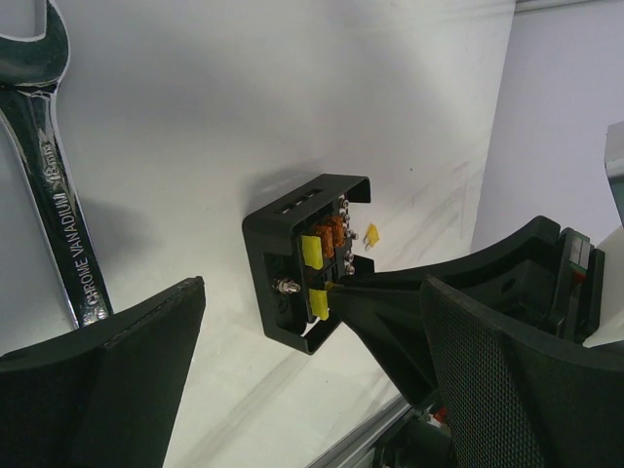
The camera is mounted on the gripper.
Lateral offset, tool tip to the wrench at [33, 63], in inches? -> left 3.1 in
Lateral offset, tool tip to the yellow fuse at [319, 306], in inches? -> right 0.4 in
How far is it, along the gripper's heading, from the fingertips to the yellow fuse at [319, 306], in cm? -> about 3.1 cm
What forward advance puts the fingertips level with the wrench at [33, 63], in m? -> about 0.032 m
